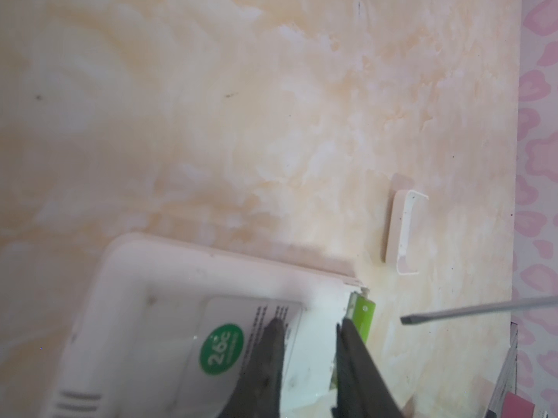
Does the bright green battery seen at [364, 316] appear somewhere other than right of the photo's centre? no
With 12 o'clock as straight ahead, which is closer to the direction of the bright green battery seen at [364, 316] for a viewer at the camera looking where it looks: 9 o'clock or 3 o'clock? 3 o'clock
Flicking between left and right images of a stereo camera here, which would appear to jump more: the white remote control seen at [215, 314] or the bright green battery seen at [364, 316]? the white remote control
